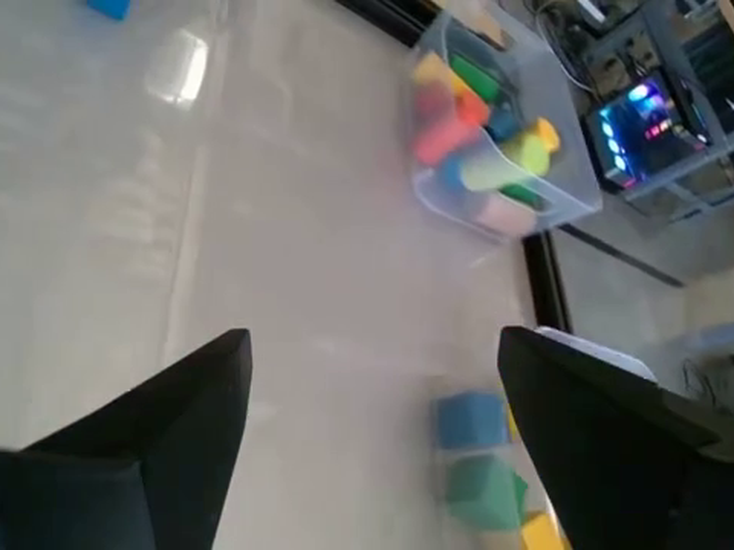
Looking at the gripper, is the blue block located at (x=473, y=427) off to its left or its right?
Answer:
Right
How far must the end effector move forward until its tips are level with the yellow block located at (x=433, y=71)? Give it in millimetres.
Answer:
358mm
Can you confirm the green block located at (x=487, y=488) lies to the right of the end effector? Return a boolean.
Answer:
True
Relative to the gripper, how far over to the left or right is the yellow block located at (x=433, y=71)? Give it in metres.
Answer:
Right 0.082m
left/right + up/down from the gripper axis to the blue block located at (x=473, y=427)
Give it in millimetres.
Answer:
Right 79mm and down 132mm
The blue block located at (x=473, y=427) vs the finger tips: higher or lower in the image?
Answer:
Lower
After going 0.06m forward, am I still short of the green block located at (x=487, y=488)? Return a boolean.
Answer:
True
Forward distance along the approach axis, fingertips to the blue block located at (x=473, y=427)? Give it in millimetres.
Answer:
148mm
